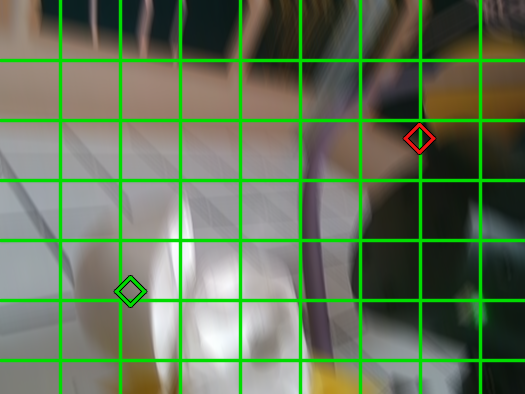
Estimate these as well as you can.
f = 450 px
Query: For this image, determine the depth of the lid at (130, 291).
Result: Somewhere near 6.3cm.
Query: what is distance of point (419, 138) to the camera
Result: That's 84.8cm.
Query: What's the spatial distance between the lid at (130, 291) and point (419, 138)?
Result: It comes to 84.9cm.
